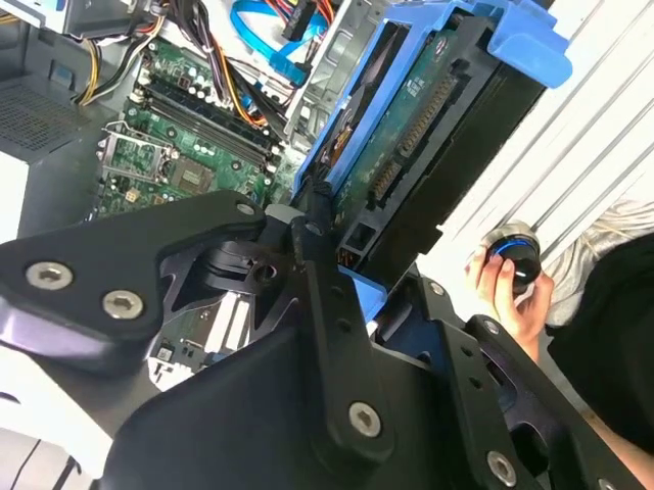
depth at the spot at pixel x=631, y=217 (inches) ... 20.6
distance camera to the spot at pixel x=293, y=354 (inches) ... 3.1
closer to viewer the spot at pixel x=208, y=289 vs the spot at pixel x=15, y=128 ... spot at pixel x=208, y=289
